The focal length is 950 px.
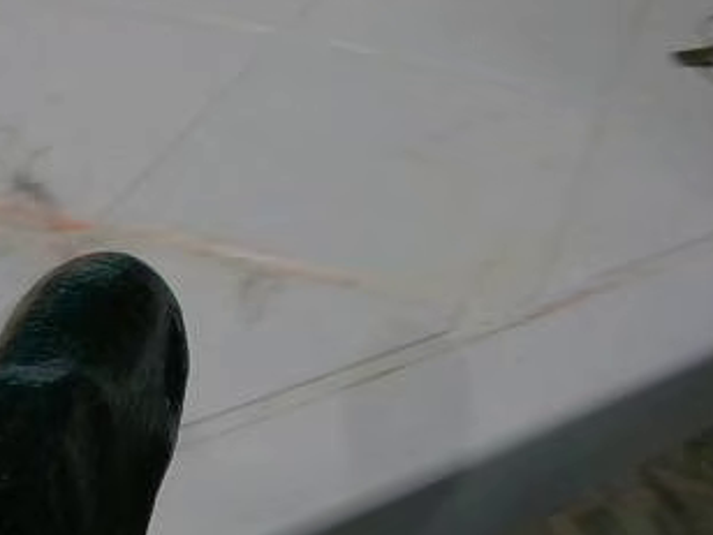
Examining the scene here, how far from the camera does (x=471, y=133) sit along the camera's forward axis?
28.8 cm

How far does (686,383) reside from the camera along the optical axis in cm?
22.8

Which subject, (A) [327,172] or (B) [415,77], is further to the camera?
(B) [415,77]

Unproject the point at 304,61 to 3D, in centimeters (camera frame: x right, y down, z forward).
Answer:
(-1.7, -6.7, 31.4)

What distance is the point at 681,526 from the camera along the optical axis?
99.1 centimetres

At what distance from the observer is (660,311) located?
23.7cm

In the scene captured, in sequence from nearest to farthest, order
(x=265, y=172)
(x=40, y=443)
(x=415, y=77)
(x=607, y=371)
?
(x=40, y=443) → (x=607, y=371) → (x=265, y=172) → (x=415, y=77)

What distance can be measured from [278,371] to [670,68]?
0.637 ft

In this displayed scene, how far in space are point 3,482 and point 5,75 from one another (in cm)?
25.5

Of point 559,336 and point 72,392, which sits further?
point 559,336

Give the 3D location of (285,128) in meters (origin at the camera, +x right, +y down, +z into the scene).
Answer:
(-0.020, -0.041, 0.284)

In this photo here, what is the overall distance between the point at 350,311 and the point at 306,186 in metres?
0.050

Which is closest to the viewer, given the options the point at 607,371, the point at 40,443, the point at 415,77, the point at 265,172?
the point at 40,443

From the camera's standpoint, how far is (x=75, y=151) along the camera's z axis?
0.269 meters

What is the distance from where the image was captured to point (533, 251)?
0.820 feet

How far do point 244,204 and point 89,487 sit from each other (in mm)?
184

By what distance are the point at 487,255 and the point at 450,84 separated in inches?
3.27

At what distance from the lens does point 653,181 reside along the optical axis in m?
0.276

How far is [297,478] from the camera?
0.632 feet

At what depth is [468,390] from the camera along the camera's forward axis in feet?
0.702

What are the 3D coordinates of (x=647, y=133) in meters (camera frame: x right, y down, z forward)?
(0.092, -0.042, 0.295)

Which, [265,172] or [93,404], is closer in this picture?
[93,404]

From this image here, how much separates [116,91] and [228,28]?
0.052 meters
